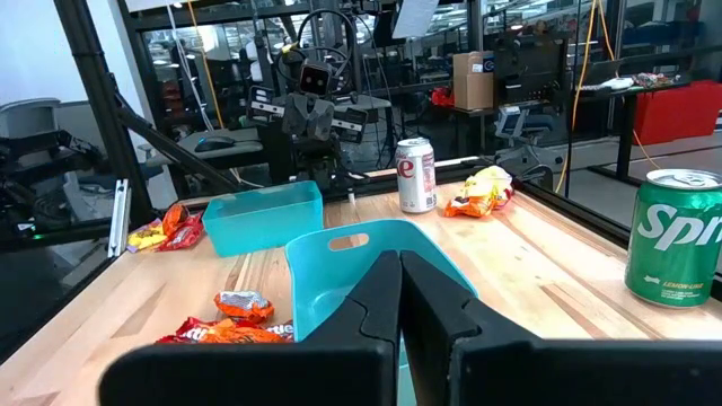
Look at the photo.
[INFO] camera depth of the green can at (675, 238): 318 millimeters
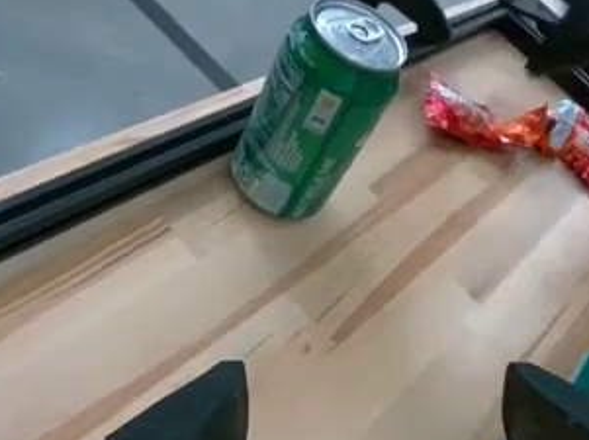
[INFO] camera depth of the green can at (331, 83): 312 millimeters
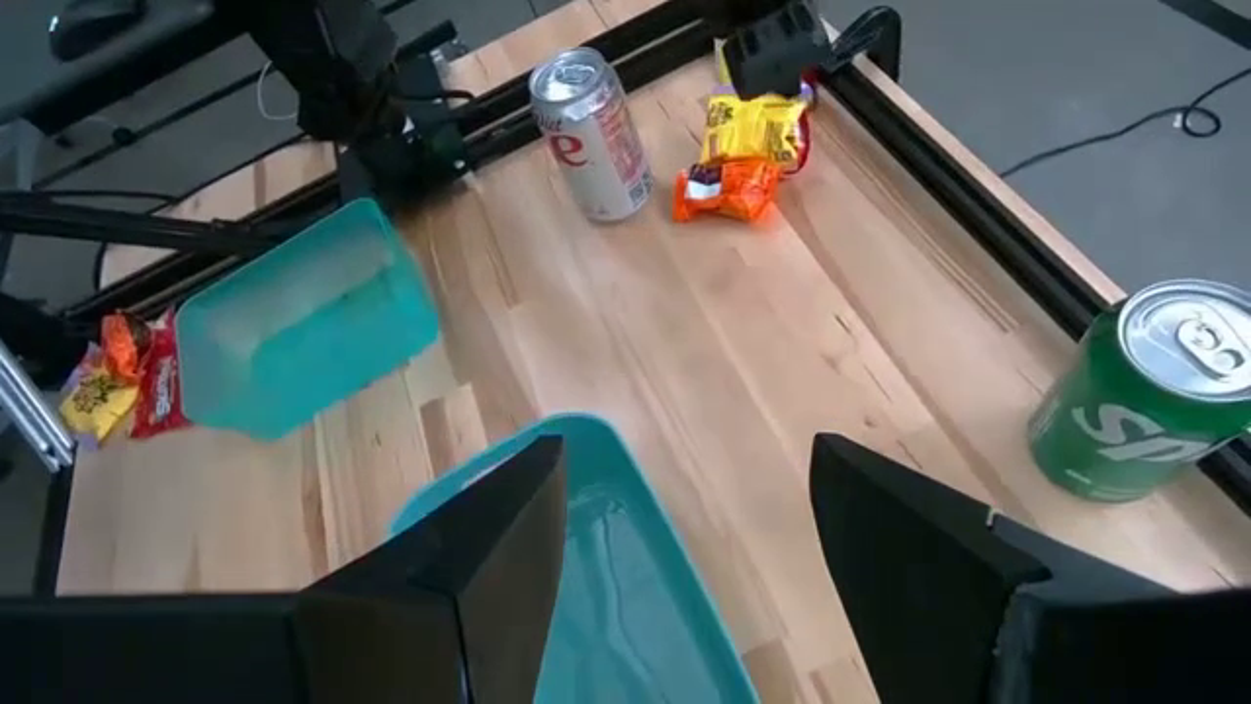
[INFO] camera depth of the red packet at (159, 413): 537 millimeters
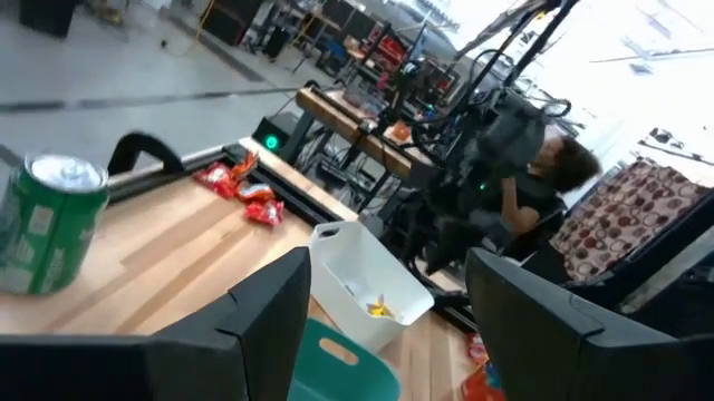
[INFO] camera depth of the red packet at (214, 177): 627 millimeters
